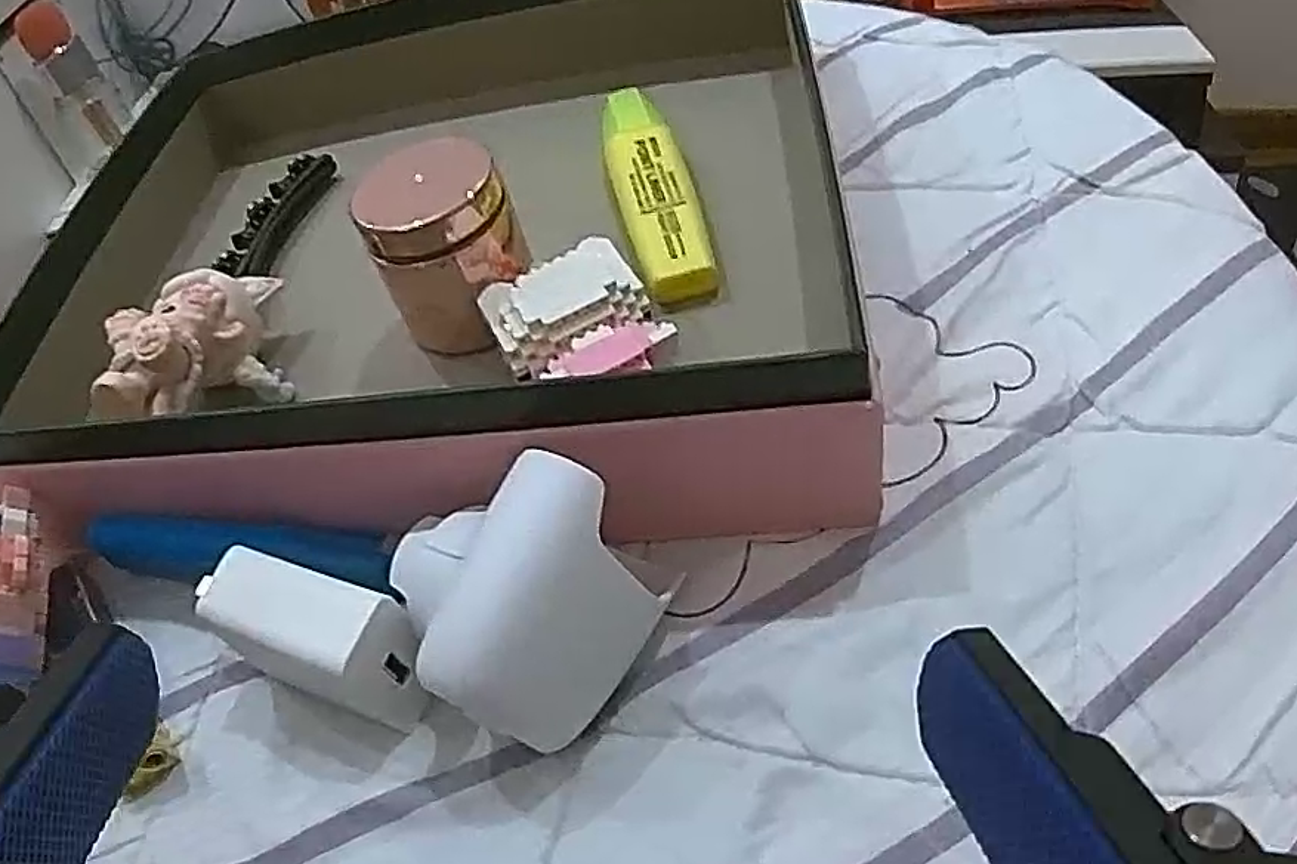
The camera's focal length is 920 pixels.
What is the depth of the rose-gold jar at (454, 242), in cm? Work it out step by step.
Real span: about 4.2 cm
Edges: (383, 277), (514, 214)
Apparent span = sqrt((514 - 383)^2 + (277 - 214)^2) = 145 px
Depth = focal length * real span / apparent span = 920 * 4.2 / 145 = 26.6 cm
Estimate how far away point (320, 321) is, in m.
0.321
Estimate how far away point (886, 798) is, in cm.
16.5
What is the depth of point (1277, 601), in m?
0.156
